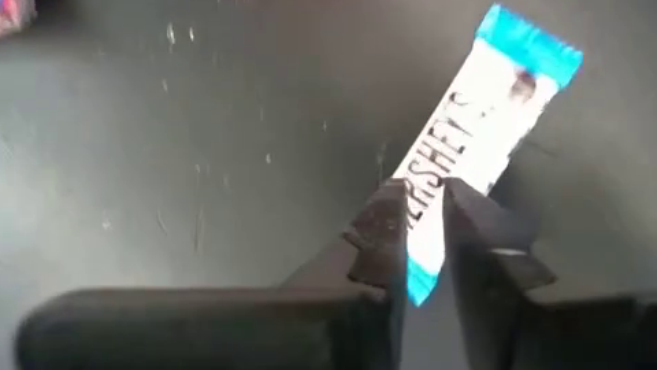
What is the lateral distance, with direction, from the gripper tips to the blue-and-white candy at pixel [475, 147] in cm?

right 1.0 centimeters

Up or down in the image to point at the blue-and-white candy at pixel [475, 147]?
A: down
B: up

B: up

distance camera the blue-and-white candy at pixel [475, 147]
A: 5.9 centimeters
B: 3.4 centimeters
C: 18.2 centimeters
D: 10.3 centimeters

D: 10.3 centimeters

